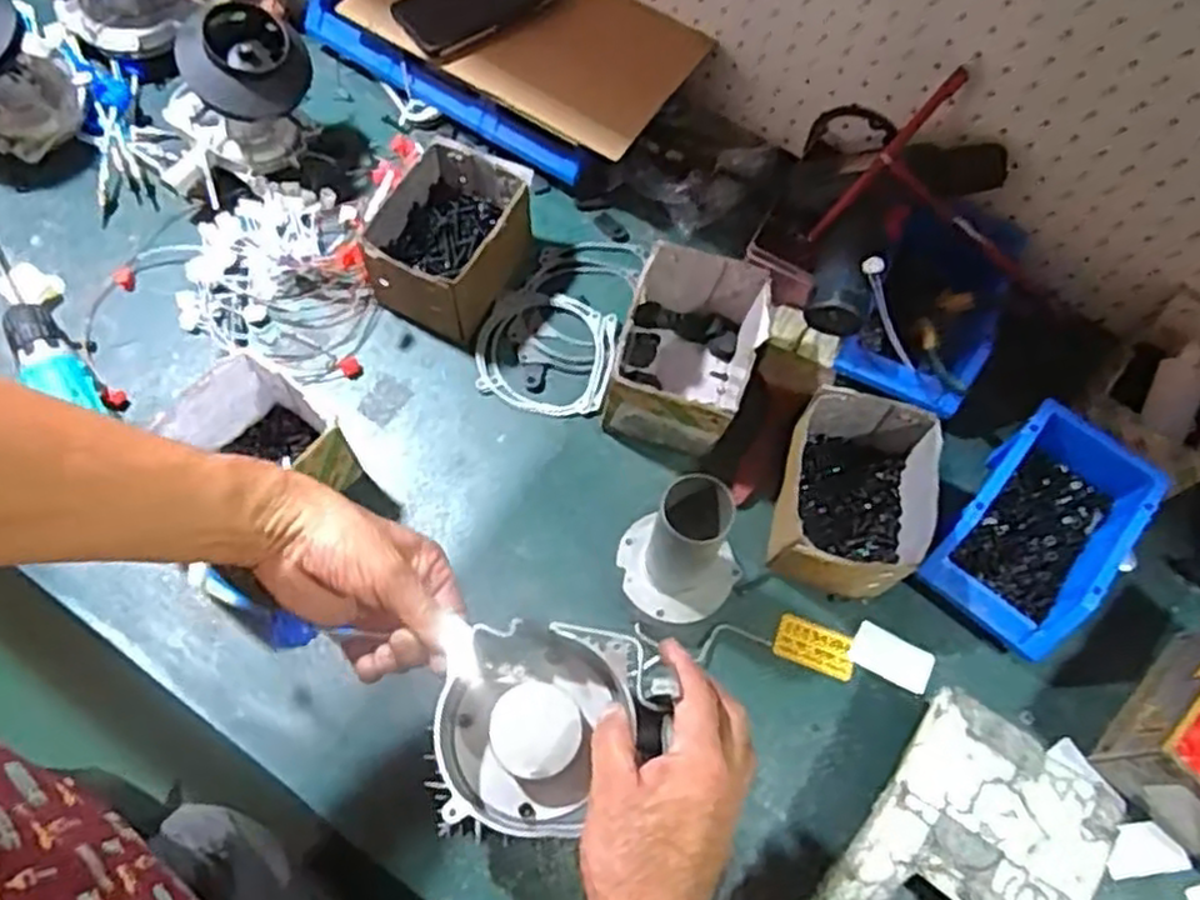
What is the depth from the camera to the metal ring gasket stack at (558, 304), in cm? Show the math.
Edge pixels: (473, 354), (614, 354)
Physical size across the line of sight ≈ 13.0 cm
Apparent size = 614 − 473 = 141 px
Focal length ≈ 860 px
Depth = focal length × physical size / apparent size = 860 × 13.0 / 141 = 79.3 cm
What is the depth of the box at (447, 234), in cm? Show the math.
Edge pixels: (503, 167), (399, 316)
Physical size across the line of sight ≈ 16.5 cm
Apparent size = √((503 − 399)² + (316 − 167)²) = 182 px
Depth = focal length × physical size / apparent size = 860 × 16.5 / 182 = 78.0 cm
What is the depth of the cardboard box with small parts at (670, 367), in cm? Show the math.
Edge pixels: (719, 254), (658, 446)
Physical size across the line of sight ≈ 17.5 cm
Apparent size = √((719 − 658)² + (446 − 254)²) = 201 px
Depth = focal length × physical size / apparent size = 860 × 17.5 / 201 = 74.9 cm
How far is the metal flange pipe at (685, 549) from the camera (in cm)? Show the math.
Edge pixels: (685, 474), (685, 624)
Physical size across the line of sight ≈ 11.5 cm
Apparent size = 624 − 474 = 150 px
Depth = focal length × physical size / apparent size = 860 × 11.5 / 150 = 65.9 cm
